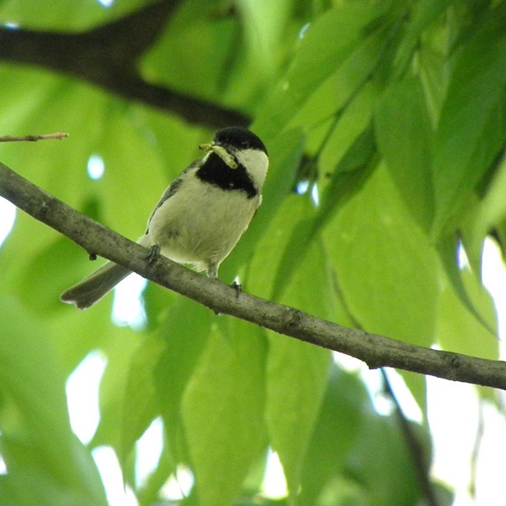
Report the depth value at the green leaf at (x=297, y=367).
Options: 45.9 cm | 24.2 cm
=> 45.9 cm
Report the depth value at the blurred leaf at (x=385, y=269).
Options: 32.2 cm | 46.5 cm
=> 46.5 cm
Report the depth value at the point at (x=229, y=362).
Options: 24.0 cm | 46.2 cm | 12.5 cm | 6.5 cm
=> 46.2 cm
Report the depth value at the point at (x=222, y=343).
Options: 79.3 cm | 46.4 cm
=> 46.4 cm
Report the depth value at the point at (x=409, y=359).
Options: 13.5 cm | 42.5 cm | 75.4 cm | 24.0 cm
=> 42.5 cm
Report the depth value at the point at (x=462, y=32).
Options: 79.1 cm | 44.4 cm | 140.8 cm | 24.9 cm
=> 44.4 cm
